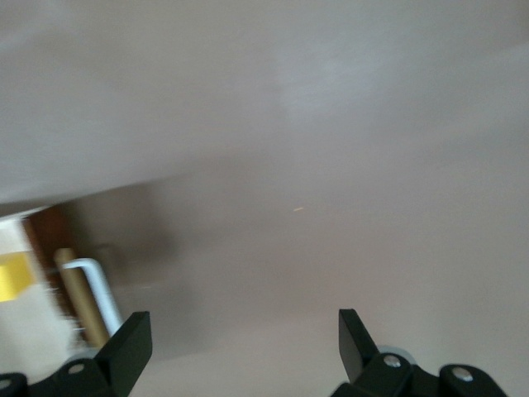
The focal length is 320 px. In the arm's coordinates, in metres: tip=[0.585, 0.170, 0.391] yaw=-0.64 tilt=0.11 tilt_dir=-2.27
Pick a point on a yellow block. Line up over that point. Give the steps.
Yellow block: pixel (17, 277)
Going straight down, the gripper lands at: (259, 181)
Error right in the image ≈ -0.329 m
Error up in the image ≈ -0.104 m
Image right, in the arm's axes = (cos(yaw), sin(yaw)) = (cos(-0.64), sin(-0.64)) = (0.802, -0.597)
Image up, in the arm's axes = (-sin(yaw), cos(yaw)) = (0.597, 0.802)
Move = error right × image right + error up × image up = -0.329 × (0.802, -0.597) + (-0.104) × (0.597, 0.802) = (-0.326, 0.113) m
New position = tip + move = (0.585, 0.170) + (-0.326, 0.113) = (0.259, 0.283) m
Distance to move = √((-0.326)² + 0.113²) = 0.345 m
Lined up to begin with (within 0.02 m)? 0.345 ≥ 0.02, so no
